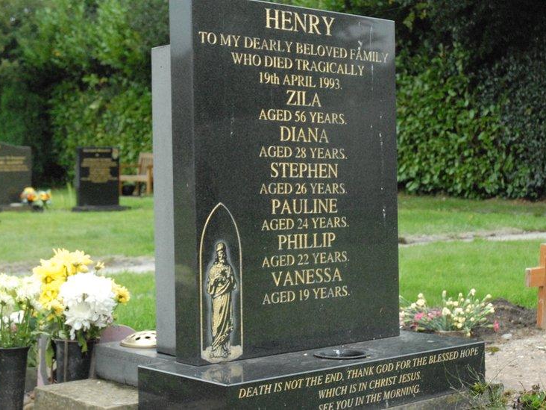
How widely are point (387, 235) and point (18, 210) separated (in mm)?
14503

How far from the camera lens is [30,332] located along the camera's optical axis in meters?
4.96

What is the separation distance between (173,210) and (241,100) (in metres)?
0.64

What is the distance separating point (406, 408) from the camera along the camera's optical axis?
14.9 ft

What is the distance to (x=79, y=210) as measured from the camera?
18584 mm

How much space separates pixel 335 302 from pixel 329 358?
0.48 meters

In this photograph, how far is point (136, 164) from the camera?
24.7 meters

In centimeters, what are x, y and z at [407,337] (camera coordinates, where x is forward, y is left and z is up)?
(514, -76, -74)

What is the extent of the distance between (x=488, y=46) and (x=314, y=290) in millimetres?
12387

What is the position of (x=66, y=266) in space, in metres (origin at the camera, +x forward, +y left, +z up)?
(5.02, 1.12, -0.34)

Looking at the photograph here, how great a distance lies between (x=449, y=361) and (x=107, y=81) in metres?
22.7

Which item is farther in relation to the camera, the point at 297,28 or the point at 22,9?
the point at 22,9

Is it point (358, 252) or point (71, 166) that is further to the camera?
point (71, 166)

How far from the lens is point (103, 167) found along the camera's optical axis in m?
19.1

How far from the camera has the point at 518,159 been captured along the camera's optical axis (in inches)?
642

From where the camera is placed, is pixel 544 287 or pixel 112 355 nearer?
pixel 112 355

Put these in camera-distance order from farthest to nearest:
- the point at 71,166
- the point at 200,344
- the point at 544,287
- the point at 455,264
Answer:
the point at 71,166
the point at 455,264
the point at 544,287
the point at 200,344

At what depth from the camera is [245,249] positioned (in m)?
4.52

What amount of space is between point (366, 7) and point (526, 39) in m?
3.28

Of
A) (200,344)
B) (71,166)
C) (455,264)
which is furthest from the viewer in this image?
(71,166)

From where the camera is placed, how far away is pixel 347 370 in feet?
14.2

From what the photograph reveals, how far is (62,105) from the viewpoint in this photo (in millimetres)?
27872

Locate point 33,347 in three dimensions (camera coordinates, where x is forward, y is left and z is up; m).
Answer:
(5.25, 1.36, -0.81)
